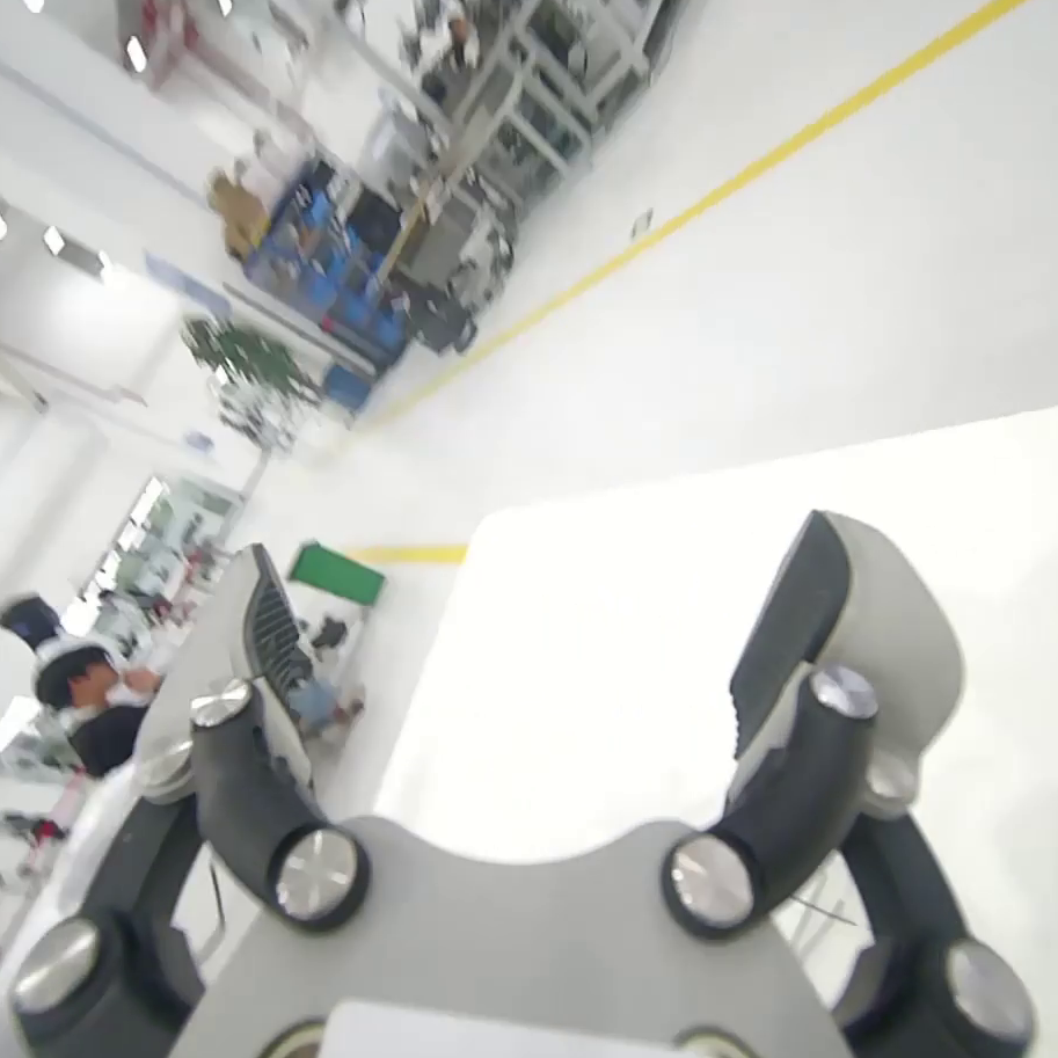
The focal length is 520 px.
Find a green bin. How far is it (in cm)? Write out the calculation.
Location: (322, 569)
Edge pixels: (295, 558), (378, 595)
Size in pixels = sqrt((378 - 295)**2 + (595 - 558)**2) = 91 px
Physical size ~ 49.1 cm
Distance = focal length * physical size / size in pixels = 520 * 49.1 / 91 = 280.6 cm
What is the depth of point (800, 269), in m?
1.51
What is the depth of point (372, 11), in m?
3.61
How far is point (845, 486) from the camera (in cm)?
38.6
